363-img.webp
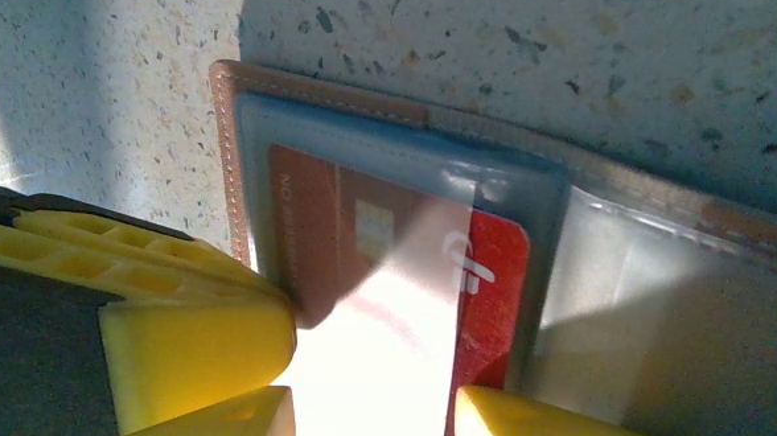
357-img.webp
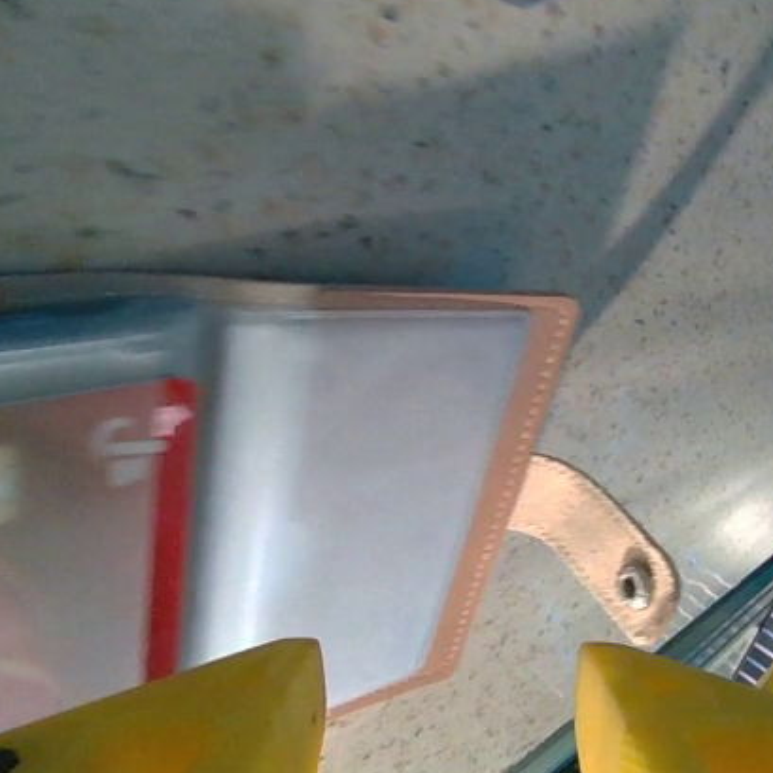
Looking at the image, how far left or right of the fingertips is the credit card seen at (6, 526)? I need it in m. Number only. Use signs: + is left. 0.05
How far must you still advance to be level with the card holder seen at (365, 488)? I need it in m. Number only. 0.05
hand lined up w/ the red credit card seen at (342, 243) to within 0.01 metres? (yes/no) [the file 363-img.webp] No.
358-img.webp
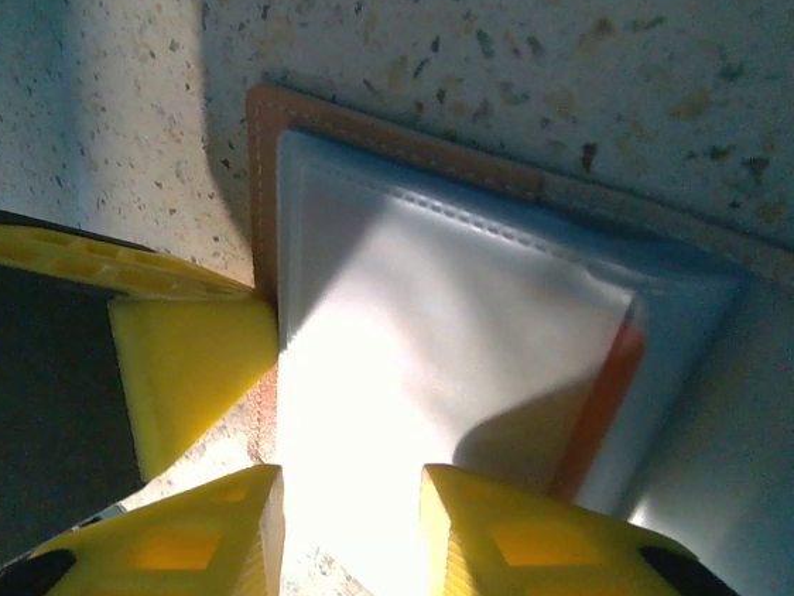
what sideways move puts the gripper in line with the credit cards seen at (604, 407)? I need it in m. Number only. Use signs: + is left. -0.03
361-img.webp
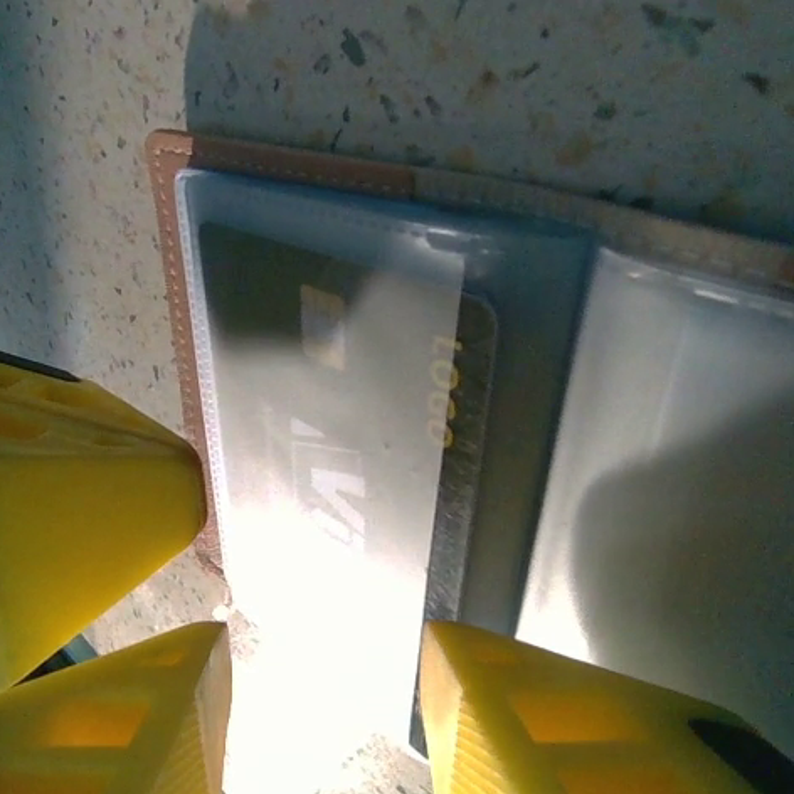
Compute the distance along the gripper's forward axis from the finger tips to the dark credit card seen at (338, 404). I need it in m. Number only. 0.02
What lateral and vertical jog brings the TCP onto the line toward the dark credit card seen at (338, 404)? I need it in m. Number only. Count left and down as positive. (0.00, -0.03)
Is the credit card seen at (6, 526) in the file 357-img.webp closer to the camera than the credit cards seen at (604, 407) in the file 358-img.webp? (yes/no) No.
